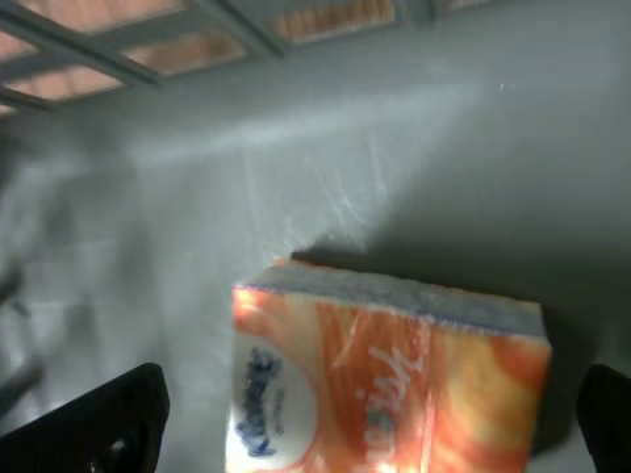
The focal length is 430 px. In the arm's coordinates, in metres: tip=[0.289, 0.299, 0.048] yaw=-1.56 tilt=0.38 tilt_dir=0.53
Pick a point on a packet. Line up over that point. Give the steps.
Packet: at (389, 373)
Going straight down, the gripper lands at: (367, 387)
Error right in the image ≈ 0.005 m
Error up in the image ≈ 0.004 m
Image right, in the arm's axes = (cos(yaw), sin(yaw)) = (cos(-1.56), sin(-1.56)) = (0.011, -1.000)
Image up, in the arm's axes = (-sin(yaw), cos(yaw)) = (1.000, 0.011)
Move = error right × image right + error up × image up = 0.005 × (0.011, -1.000) + 0.004 × (1.000, 0.011) = (0.004, -0.005) m
Goal = tip + move = (0.289, 0.299) + (0.004, -0.005) = (0.293, 0.294) m
Distance to move = √(0.004² + (-0.005)²) = 0.006 m
Lined up already (within 0.02 m)? 0.006 < 0.02, so yes
